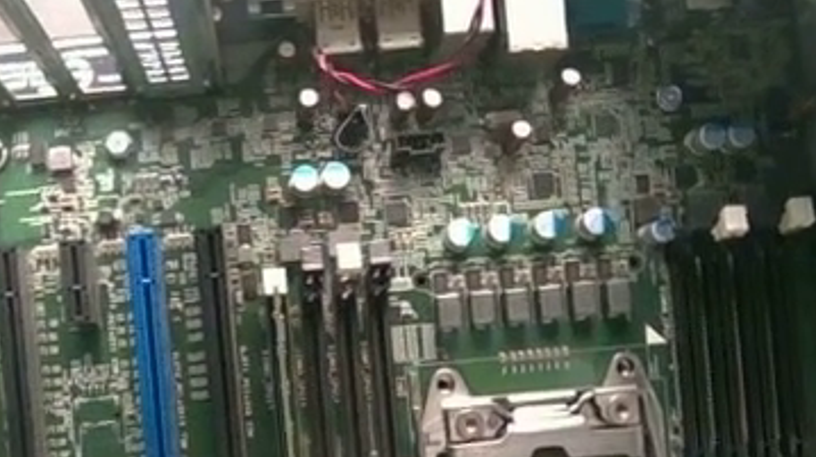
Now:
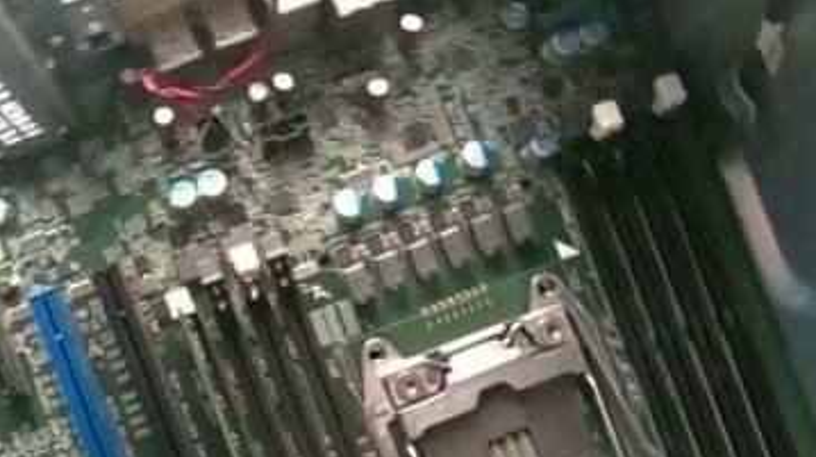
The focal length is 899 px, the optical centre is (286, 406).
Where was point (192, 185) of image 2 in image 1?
[315, 171]
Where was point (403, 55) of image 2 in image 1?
[551, 106]
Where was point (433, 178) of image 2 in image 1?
[548, 231]
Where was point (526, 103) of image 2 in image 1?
[655, 185]
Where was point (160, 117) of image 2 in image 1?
[305, 97]
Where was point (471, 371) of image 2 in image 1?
[532, 427]
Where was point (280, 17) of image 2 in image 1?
[448, 35]
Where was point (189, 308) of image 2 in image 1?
[283, 288]
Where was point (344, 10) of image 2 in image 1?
[515, 46]
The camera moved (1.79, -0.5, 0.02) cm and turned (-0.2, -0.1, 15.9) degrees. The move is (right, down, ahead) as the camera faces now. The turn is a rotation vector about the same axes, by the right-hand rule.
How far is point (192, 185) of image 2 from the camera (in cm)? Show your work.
Match in image 1: (315, 171)
Lens distortion: small
Corrected for the turn = (315, 171) rotated by (0.2, 0.1, -15.9) degrees = (251, 169)
Shift in x = 251 - 192 = 59 px
Pixels from centre = 251 - 286 = -35 px
Depth = (focal length * move right - pixels from centre * move ahead) / shift = (899 * 1.79 - (-35) * 0.02) / 59 = (1609.21 - (-0.7)) / 59 = 1609.91 / 59 = 27.3 cm
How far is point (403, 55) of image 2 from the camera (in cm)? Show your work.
Match in image 1: (551, 106)
Lens distortion: small
Corrected for the turn = (551, 106) rotated by (0.2, 0.1, -15.9) degrees = (460, 41)
Shift in x = 460 - 403 = 57 px
Pixels from centre = 460 - 286 = 174 px
Depth = (focal length * move right - pixels from centre * move ahead) / shift = (899 * 1.79 - 174 * 0.02) / 57 = (1609.21 - 3.48) / 57 = 1605.73 / 57 = 28.2 cm
